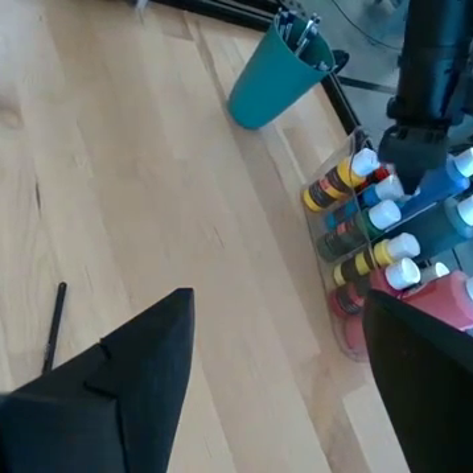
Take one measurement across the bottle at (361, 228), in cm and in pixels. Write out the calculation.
Physical size ≈ 10.5 cm
Edge pixels: (318, 252), (398, 209)
Size in pixels = √((398 − 318)² + (252 − 209)²) = 91 px
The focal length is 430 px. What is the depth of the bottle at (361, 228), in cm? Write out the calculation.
Depth = focal length × physical size ÷ size in pixels = 430 × 10.5 ÷ 91 = 49.6 cm
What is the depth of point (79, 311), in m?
0.330
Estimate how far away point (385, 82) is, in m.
3.089
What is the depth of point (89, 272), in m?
0.347
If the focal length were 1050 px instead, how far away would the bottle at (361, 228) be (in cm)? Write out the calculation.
Depth = focal length × physical size ÷ size in pixels = 1050 × 10.5 ÷ 91 = 121.2 cm
